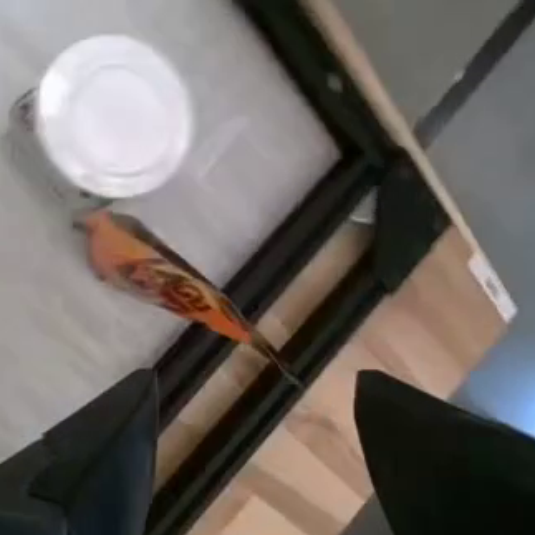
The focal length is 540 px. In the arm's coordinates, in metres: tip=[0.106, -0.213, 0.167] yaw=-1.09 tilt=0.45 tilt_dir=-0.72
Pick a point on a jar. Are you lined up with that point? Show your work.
Jar: at (113, 115)
Going straight down, the gripper lands at: (84, 274)
Error right in the picture ≈ -0.011 m, after correcting for the viewing angle (in raw pixels, the point is right of the landing spot)
Error up in the picture ≈ 0.061 m
Picture right, in the arm's axes = (cos(yaw), sin(yaw)) = (cos(-1.09), sin(-1.09)) = (0.462, -0.887)
Picture up, in the arm's axes = (-sin(yaw), cos(yaw)) = (0.887, 0.462)
Move = error right × picture right + error up × picture up = -0.011 × (0.462, -0.887) + 0.061 × (0.887, 0.462) = (0.049, 0.038) m
New position = tip + move = (0.106, -0.213) + (0.049, 0.038) = (0.155, -0.175) m
Length of the move = √(0.049² + 0.038²) = 0.062 m
Lined up (within 0.02 m)? 0.062 ≥ 0.02, so no
